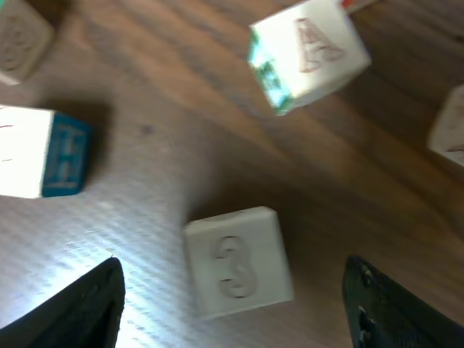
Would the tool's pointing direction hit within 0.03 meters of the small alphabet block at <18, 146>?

No

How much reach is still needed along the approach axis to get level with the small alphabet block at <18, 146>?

2.7 centimeters more.

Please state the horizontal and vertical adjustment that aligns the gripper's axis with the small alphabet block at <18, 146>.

You'd move 6.9 centimeters left and 3.3 centimeters up.

